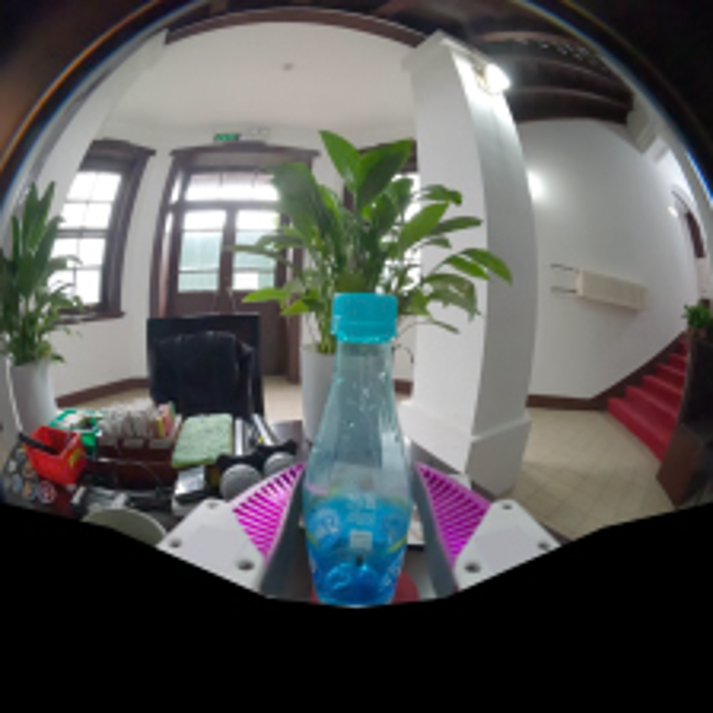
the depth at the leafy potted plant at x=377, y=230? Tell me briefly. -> The leafy potted plant at x=377, y=230 sits about 0.44m away.
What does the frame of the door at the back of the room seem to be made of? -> Dark wood
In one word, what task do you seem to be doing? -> Grasping
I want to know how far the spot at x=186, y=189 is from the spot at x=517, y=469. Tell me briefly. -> 4.36m or so.
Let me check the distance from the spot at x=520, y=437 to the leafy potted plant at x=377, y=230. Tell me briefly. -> I get 1.18m.
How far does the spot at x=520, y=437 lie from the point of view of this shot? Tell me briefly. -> 1.13m or so.
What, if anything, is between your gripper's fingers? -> A blue-tinted bottle
